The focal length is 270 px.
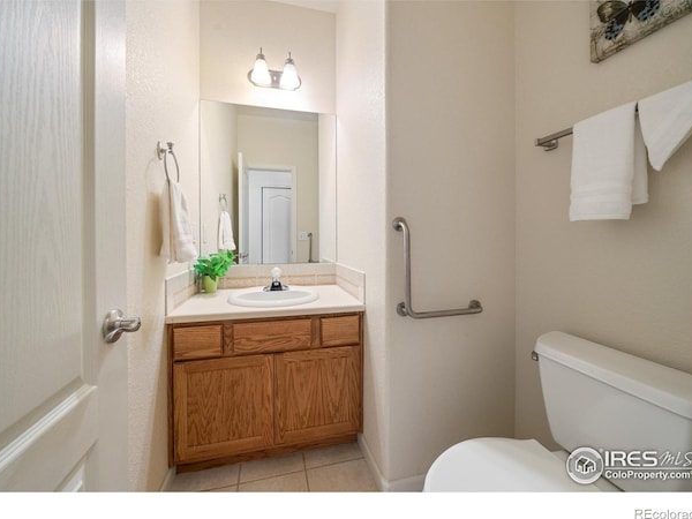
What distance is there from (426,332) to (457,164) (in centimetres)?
76

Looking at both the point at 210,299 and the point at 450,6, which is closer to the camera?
the point at 450,6

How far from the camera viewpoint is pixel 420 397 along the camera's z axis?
1.21m

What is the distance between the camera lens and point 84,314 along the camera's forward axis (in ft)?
1.63

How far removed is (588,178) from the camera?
905 millimetres

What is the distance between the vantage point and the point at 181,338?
1225 mm

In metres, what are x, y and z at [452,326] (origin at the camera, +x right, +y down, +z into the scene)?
(0.48, 0.30, 1.25)

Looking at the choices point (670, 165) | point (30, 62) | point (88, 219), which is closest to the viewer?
point (30, 62)

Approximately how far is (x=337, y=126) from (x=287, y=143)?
372 millimetres

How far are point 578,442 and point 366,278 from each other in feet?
3.10

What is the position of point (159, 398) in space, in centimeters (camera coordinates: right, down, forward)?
(-79, 59, 114)

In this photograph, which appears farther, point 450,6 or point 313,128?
point 313,128

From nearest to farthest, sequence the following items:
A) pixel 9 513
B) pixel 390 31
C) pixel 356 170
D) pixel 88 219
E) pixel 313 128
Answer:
1. pixel 9 513
2. pixel 88 219
3. pixel 390 31
4. pixel 356 170
5. pixel 313 128

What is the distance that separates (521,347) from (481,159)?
2.94 feet

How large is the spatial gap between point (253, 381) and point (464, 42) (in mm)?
1837

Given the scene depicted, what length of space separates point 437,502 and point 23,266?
668mm

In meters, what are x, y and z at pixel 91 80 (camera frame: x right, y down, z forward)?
(-0.49, -0.34, 0.51)

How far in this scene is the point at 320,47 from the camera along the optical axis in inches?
76.0

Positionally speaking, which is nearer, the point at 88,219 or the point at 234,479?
the point at 88,219

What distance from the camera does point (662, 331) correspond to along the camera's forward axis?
85cm

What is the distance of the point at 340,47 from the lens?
183 cm

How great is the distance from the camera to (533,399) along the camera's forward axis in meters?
1.26

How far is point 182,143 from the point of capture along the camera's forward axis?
1.44m
